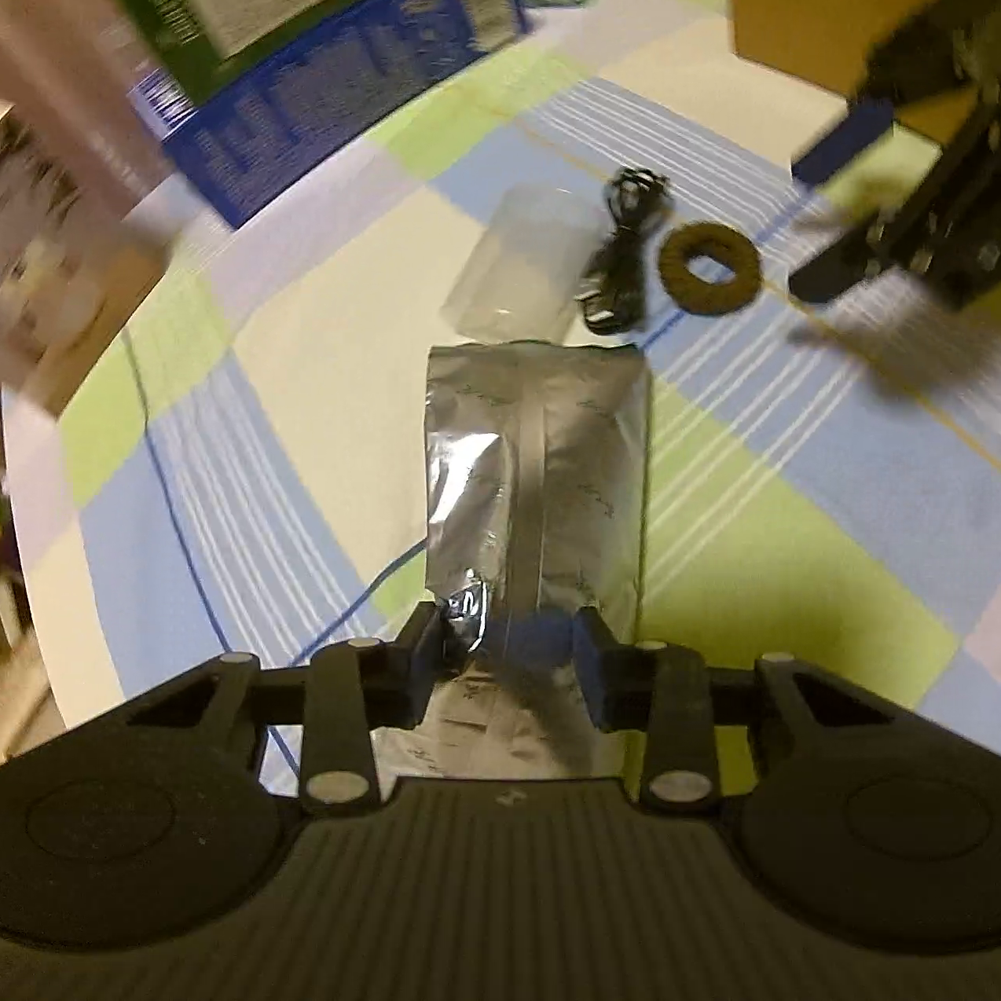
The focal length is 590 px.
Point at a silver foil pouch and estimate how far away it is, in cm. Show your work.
Location: (536, 435)
Edge pixels: (428, 500), (642, 510)
Apparent span = sqrt((642 - 428)**2 + (510 - 500)**2) = 214 px
Physical span ~ 6.8 cm
Distance from the camera = focal length * physical span / apparent span = 590 * 6.8 / 214 = 18.7 cm
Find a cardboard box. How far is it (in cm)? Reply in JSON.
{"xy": [815, 31], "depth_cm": 24.1}
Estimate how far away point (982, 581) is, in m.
0.16
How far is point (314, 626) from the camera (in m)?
0.23
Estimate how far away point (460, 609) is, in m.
0.16
